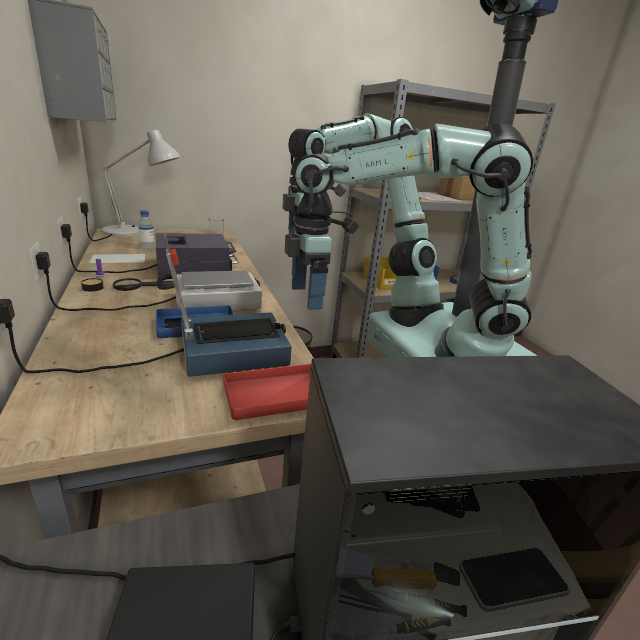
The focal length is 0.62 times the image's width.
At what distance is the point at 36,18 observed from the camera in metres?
1.133

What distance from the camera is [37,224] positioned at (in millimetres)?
1060

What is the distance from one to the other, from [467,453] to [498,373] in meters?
0.166

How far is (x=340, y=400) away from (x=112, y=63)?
76.86 inches

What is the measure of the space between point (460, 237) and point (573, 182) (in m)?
0.928

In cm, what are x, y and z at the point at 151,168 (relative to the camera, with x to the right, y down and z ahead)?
(-79.8, -71.7, 191.2)

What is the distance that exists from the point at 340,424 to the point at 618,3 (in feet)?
10.782

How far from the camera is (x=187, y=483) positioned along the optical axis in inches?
53.95

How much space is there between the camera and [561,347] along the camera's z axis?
298.6 centimetres

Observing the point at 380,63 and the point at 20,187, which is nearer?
the point at 20,187

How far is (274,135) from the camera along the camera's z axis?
203.5 centimetres

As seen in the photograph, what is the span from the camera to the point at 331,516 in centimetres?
37.0

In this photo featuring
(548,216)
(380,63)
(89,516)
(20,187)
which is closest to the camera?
(20,187)

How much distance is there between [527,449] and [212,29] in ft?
6.817

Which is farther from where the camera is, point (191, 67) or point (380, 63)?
point (380, 63)

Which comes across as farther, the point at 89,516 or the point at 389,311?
the point at 89,516

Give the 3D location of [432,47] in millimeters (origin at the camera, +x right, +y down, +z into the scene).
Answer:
(589, -1428, 2115)

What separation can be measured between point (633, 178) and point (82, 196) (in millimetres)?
3017

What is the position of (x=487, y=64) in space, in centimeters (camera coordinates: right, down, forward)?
(93.6, -142.7, 225.6)

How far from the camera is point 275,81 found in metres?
1.934

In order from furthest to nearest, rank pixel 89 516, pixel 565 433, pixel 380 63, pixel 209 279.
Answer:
1. pixel 380 63
2. pixel 89 516
3. pixel 209 279
4. pixel 565 433

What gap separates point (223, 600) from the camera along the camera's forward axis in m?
0.489

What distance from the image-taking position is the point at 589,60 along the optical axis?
2464 mm
